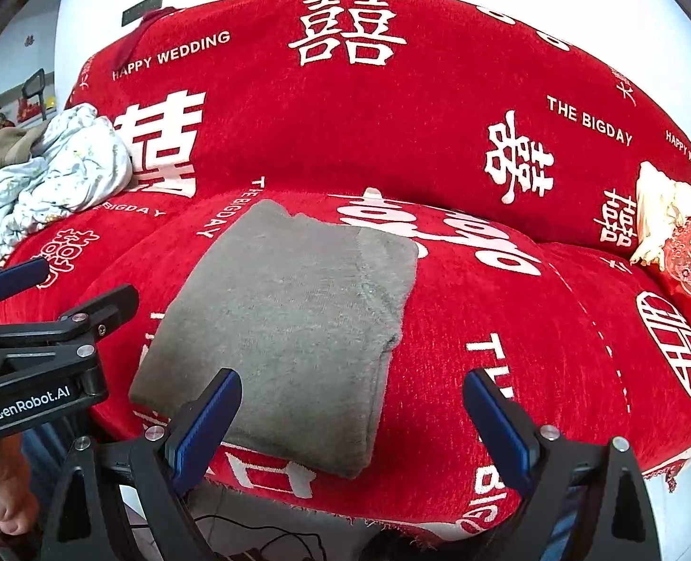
The depth of the spot at <430, 462> is 194 mm.
From the viewpoint of this photo, the spot at <244, 304> is 223 mm away.
The spot at <282, 226> appears at a camera distance of 338 mm.
In the real scene, the spot at <422, 349> and the spot at <287, 267> are separated by 144 mm, point to point.
The depth gap between the spot at <287, 267> and the farther spot at <596, 302> is 96 mm.
The depth of the spot at <411, 496> is 197 mm.
